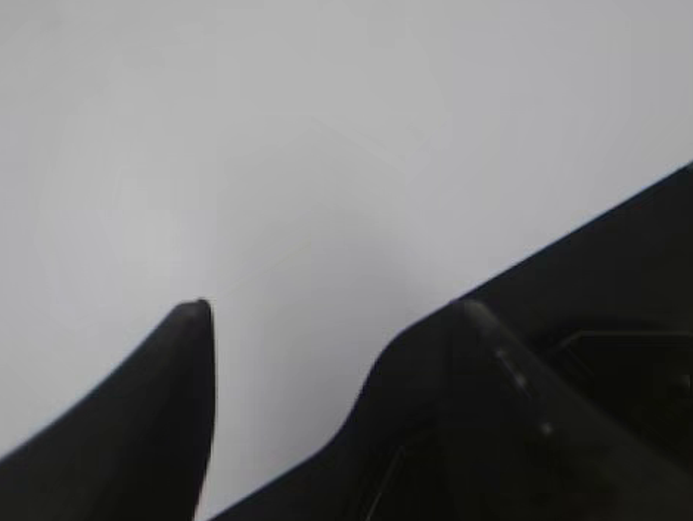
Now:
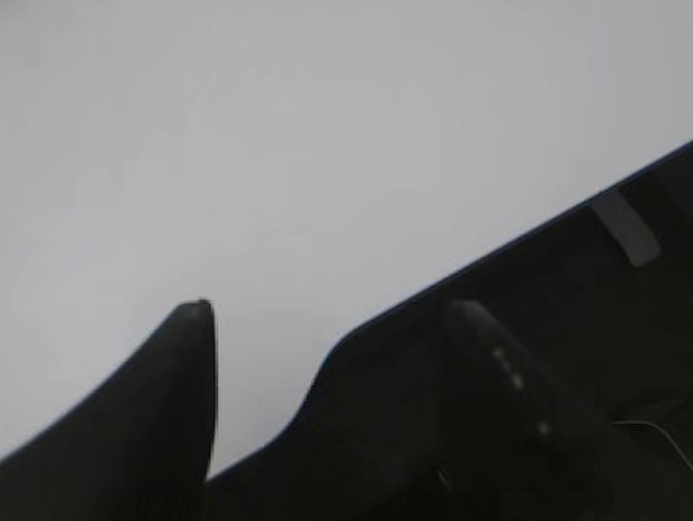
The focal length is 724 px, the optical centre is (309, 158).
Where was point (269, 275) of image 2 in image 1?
[317, 266]
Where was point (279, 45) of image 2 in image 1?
out of view
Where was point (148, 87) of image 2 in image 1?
[179, 54]
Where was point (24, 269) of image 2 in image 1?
[62, 265]
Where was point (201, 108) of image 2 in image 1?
[238, 77]
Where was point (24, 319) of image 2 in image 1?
[66, 319]
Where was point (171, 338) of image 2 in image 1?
on the gripper
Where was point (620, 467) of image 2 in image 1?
on the gripper
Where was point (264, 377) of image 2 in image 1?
[316, 377]
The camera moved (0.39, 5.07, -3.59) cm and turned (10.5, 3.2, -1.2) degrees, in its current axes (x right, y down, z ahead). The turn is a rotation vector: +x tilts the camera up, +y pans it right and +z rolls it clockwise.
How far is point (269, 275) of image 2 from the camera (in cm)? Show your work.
Same point in image 1: (317, 266)
Lens distortion: small
Corrected for the turn = (317, 266) rotated by (-10.5, -3.2, 1.2) degrees = (272, 407)
Parallax in y = 407 − 275 = 132 px
Pixels from centre = 407 − 158 = 249 px
Depth = (focal length × move down − pixels from centre × move ahead) / parallax = (724 × 5.07 − 249 × (-3.59)) / 132 = (3670.68 − (-893.91)) / 132 = 4564.59 / 132 = 34.6 cm
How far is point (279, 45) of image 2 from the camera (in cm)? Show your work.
Same point in image 1: out of view, so can't triangulate
Depth ≈ 40.8 cm
